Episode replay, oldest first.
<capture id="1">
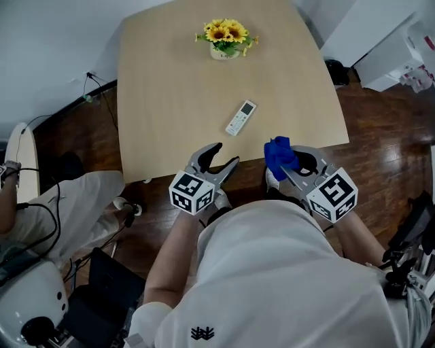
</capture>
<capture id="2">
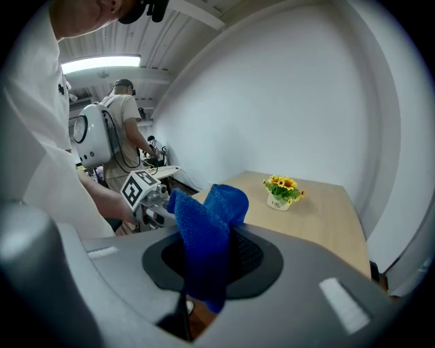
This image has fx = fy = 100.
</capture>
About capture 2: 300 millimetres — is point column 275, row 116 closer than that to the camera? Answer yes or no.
No.
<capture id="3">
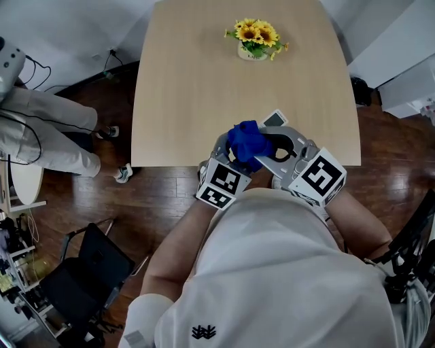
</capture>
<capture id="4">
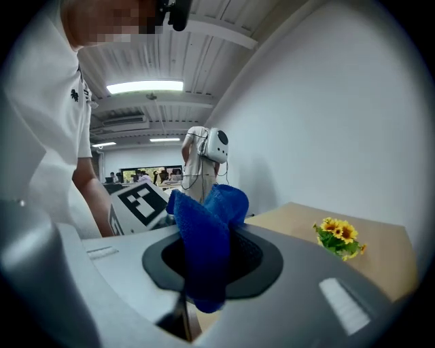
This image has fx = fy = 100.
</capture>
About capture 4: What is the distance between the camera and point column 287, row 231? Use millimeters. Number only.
466
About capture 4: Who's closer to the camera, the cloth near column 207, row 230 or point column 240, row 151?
cloth near column 207, row 230
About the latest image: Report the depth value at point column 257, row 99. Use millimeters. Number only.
1161
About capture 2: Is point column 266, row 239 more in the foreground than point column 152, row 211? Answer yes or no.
Yes.
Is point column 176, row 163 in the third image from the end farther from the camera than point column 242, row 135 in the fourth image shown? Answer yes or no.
Yes.
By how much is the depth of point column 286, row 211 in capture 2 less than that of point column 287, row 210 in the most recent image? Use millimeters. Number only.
274
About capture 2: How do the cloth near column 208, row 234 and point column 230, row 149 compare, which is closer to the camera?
cloth near column 208, row 234
